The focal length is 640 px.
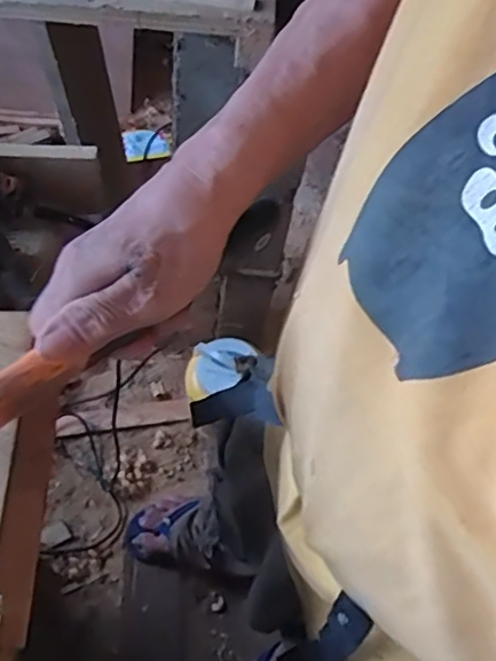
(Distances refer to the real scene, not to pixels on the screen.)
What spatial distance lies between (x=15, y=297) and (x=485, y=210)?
44.6 cm

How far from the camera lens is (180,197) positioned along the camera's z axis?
32.8cm

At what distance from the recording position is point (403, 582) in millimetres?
270

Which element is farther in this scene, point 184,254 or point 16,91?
point 16,91

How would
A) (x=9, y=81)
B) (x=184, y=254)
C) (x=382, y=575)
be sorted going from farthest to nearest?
(x=9, y=81) → (x=184, y=254) → (x=382, y=575)

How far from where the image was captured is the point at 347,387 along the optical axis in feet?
0.857

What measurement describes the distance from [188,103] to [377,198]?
2.382ft

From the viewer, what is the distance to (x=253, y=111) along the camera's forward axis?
0.336m

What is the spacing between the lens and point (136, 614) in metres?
1.159

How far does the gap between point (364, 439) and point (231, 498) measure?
46.0 cm

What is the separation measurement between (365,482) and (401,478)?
0.076 feet

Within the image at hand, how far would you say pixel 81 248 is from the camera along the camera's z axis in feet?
1.079

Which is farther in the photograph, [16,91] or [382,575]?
[16,91]

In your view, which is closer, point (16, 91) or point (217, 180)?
point (217, 180)

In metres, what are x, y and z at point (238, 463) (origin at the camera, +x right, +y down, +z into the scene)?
(-0.010, 0.124, 0.630)

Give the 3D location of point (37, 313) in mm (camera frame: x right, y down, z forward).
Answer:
(-116, -9, 347)

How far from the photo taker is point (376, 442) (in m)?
0.255

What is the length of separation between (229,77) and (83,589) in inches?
35.82

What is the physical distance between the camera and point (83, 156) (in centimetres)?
61.4

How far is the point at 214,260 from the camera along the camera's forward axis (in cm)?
34.1

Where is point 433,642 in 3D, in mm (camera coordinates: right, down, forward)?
(70, 117, 268)

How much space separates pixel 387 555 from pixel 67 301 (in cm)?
18.7

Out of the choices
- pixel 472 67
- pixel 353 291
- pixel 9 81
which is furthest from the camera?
pixel 9 81
